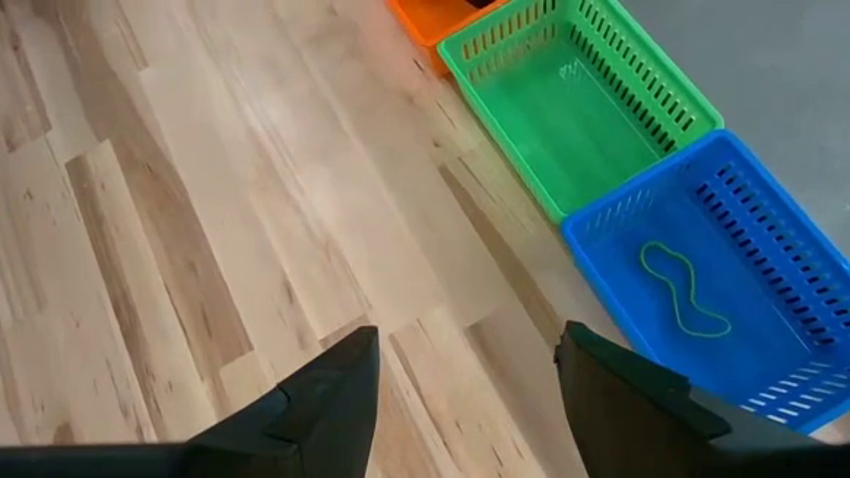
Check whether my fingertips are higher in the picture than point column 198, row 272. no
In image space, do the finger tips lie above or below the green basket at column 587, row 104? below
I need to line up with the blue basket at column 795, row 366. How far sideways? right by 20.6 centimetres
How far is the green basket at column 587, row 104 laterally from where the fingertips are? right by 10.4 centimetres
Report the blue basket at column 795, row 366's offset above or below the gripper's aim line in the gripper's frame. down by 9.9 centimetres
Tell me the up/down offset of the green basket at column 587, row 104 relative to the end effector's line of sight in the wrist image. up by 4.3 centimetres
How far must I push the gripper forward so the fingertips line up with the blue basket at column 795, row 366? 14.7 centimetres
